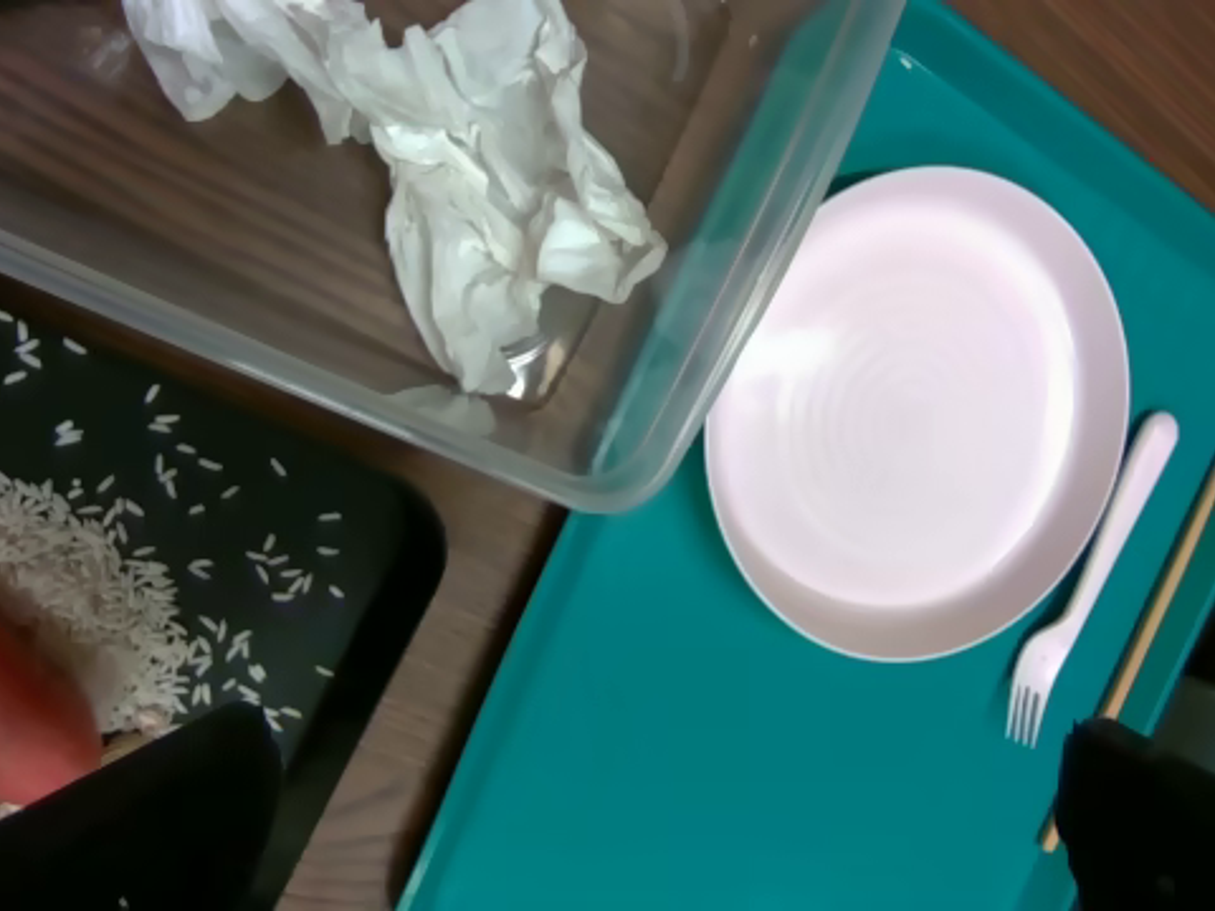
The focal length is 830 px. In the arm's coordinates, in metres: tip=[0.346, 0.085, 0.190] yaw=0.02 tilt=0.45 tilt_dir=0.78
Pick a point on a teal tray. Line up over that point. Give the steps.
Teal tray: pixel (710, 768)
Spot straight below the gripper: (477, 471)
Offset right in the picture ~ 0.088 m
Offset up in the picture ~ -0.125 m
Picture right, in the arm's axes = (cos(yaw), sin(yaw)) = (cos(0.02), sin(0.02)) = (1.000, 0.020)
Picture up, in the arm's axes = (-sin(yaw), cos(yaw)) = (-0.020, 1.000)
Move = offset right * picture right + offset up * picture up = 0.088 * (1.000, 0.020) + (-0.125) * (-0.020, 1.000) = (0.090, -0.123) m
Target = tip + move = (0.346, 0.085) + (0.090, -0.123) = (0.436, -0.038) m
Distance to move = sqrt(0.090**2 + (-0.123)**2) = 0.152 m
Lined up before moving (within 0.02 m)? 0.152 >= 0.02, so no
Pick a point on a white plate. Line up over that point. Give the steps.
White plate: pixel (917, 421)
Spot straight below the gripper: (477, 471)
Offset right in the picture ~ 0.170 m
Offset up in the picture ~ 0.014 m
Picture right, in the arm's axes = (cos(yaw), sin(yaw)) = (cos(0.02), sin(0.02)) = (1.000, 0.020)
Picture up, in the arm's axes = (-sin(yaw), cos(yaw)) = (-0.020, 1.000)
Move = offset right * picture right + offset up * picture up = 0.170 * (1.000, 0.020) + 0.014 * (-0.020, 1.000) = (0.170, 0.017) m
Target = tip + move = (0.346, 0.085) + (0.170, 0.017) = (0.516, 0.102) m
Distance to move = sqrt(0.170**2 + 0.017**2) = 0.171 m
Lined up before moving (within 0.02 m)? 0.171 >= 0.02, so no
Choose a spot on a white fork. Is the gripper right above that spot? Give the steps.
White fork: pixel (1049, 649)
Spot straight below the gripper: (477, 471)
Offset right in the picture ~ 0.244 m
Offset up in the picture ~ -0.090 m
Picture right, in the arm's axes = (cos(yaw), sin(yaw)) = (cos(0.02), sin(0.02)) = (1.000, 0.020)
Picture up, in the arm's axes = (-sin(yaw), cos(yaw)) = (-0.020, 1.000)
Move = offset right * picture right + offset up * picture up = 0.244 * (1.000, 0.020) + (-0.090) * (-0.020, 1.000) = (0.246, -0.085) m
Target = tip + move = (0.346, 0.085) + (0.246, -0.085) = (0.592, 0.000) m
Distance to move = sqrt(0.246**2 + (-0.085)**2) = 0.260 m
Lined up (within 0.02 m)? 0.260 >= 0.02, so no
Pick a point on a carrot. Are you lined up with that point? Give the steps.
Carrot: pixel (1, 712)
Spot straight below the gripper: (477, 471)
Offset right in the picture ~ -0.134 m
Offset up in the picture ~ -0.057 m
Picture right, in the arm's axes = (cos(yaw), sin(yaw)) = (cos(0.02), sin(0.02)) = (1.000, 0.020)
Picture up, in the arm's axes = (-sin(yaw), cos(yaw)) = (-0.020, 1.000)
Move = offset right * picture right + offset up * picture up = -0.134 * (1.000, 0.020) + (-0.057) * (-0.020, 1.000) = (-0.133, -0.060) m
Target = tip + move = (0.346, 0.085) + (-0.133, -0.060) = (0.213, 0.025) m
Distance to move = sqrt((-0.133)**2 + (-0.060)**2) = 0.146 m
Lined up (within 0.02 m)? 0.146 >= 0.02, so no
